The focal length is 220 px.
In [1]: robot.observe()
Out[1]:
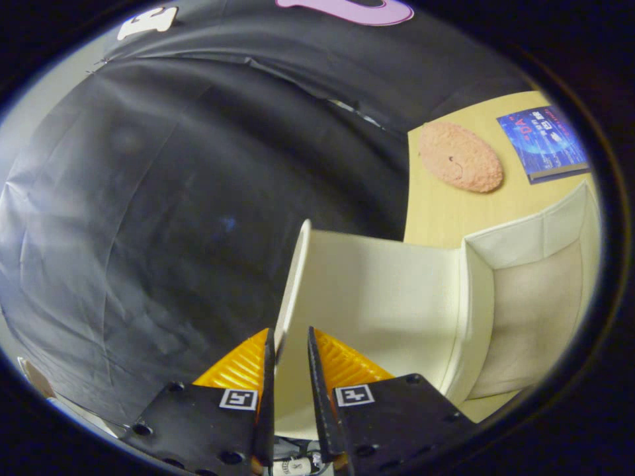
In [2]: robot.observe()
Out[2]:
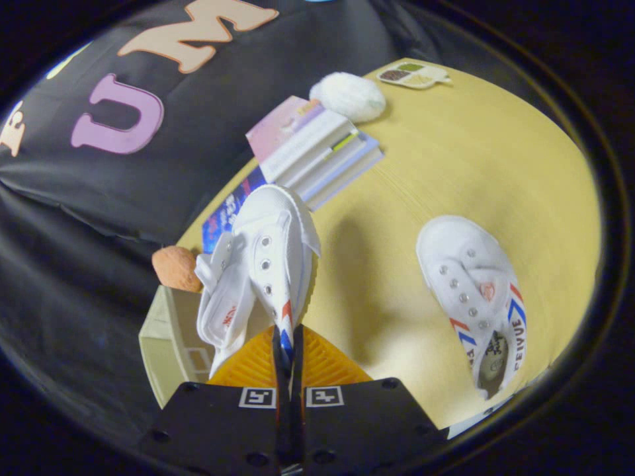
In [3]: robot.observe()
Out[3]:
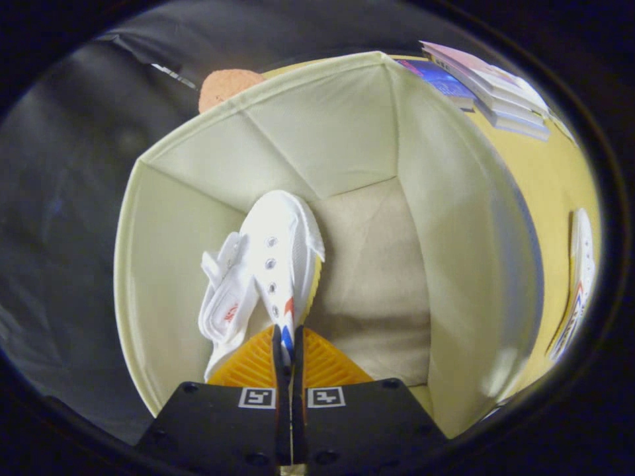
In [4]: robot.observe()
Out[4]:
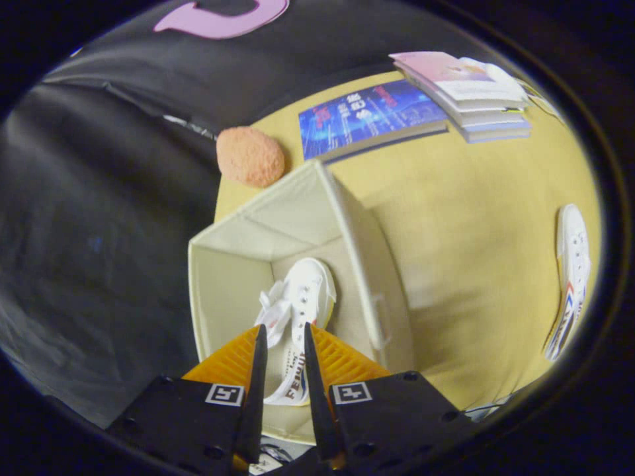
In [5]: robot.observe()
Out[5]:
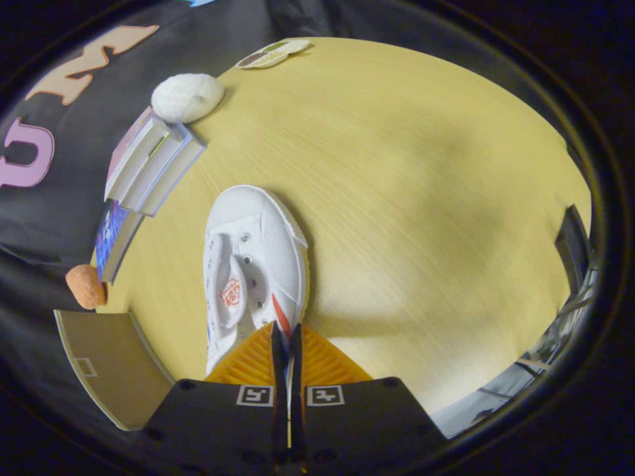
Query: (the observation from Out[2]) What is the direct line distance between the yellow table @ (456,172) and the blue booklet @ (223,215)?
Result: About 45.7 centimetres
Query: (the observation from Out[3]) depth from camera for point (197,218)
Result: About 16.4 centimetres
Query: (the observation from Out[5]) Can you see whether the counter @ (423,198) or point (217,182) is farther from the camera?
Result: Point (217,182)
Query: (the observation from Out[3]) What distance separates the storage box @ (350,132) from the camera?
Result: About 13.3 centimetres
